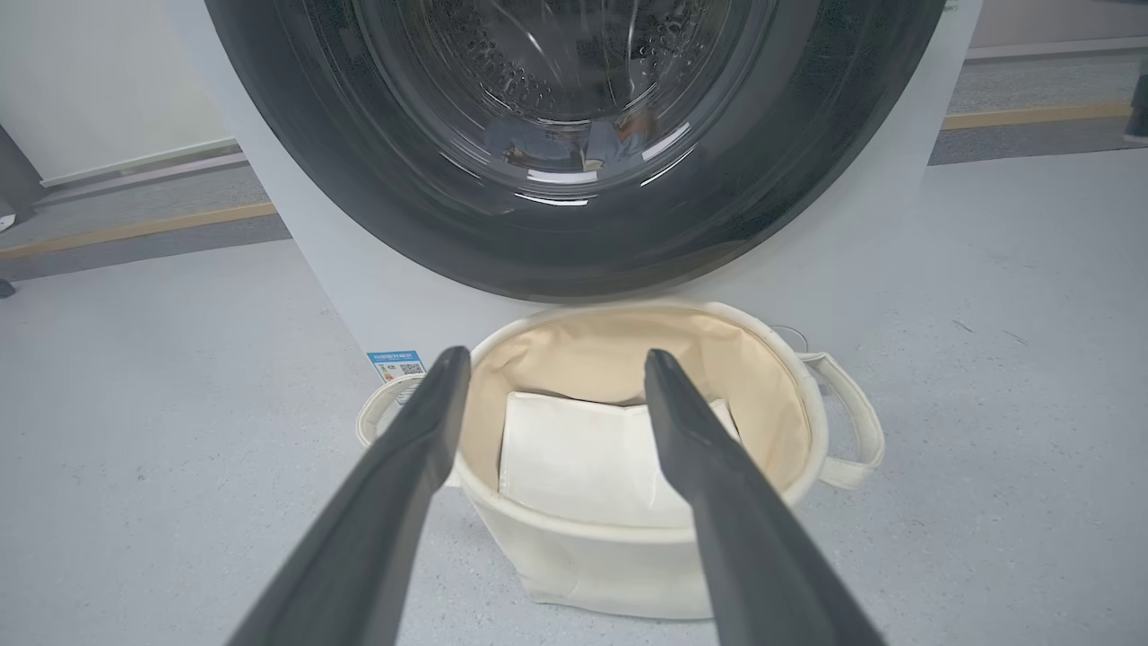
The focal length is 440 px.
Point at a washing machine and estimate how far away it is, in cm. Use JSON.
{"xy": [524, 155], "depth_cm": 41.8}
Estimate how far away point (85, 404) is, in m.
0.830
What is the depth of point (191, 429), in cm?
73.0
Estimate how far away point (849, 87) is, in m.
0.297
